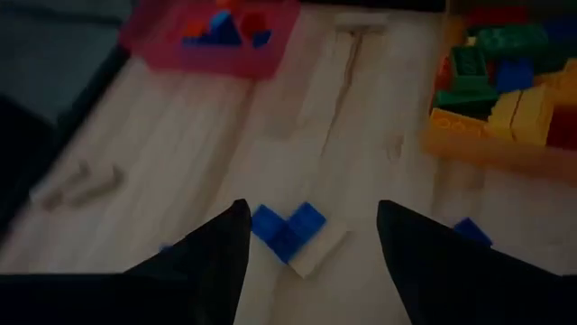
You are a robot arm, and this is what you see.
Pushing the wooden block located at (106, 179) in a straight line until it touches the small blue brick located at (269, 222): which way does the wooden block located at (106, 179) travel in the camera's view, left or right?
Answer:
right
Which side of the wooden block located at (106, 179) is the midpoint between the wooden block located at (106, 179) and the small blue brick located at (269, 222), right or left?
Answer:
right
